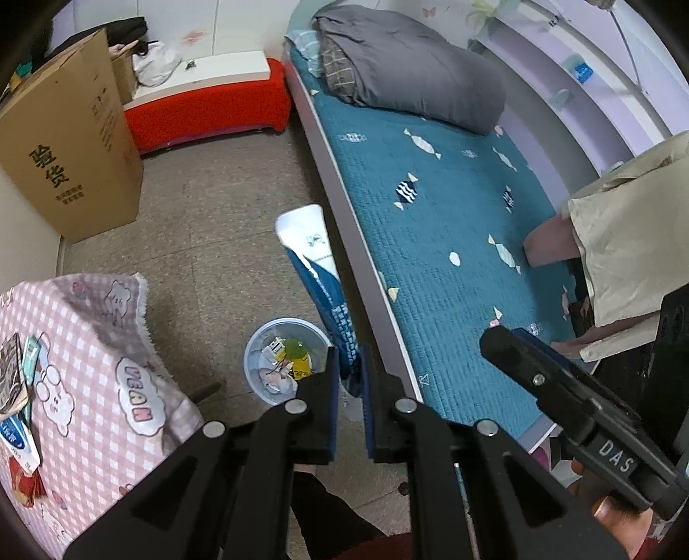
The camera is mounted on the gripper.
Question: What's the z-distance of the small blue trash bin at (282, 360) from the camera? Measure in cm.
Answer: 83.9 cm

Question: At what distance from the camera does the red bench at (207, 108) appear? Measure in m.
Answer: 0.848 m

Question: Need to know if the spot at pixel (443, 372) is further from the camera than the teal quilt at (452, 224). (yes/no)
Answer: no

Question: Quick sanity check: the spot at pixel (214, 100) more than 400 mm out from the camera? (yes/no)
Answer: yes

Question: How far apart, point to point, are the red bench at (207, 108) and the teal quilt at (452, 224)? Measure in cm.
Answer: 112.1 cm

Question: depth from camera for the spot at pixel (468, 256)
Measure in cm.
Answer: 73.9 cm

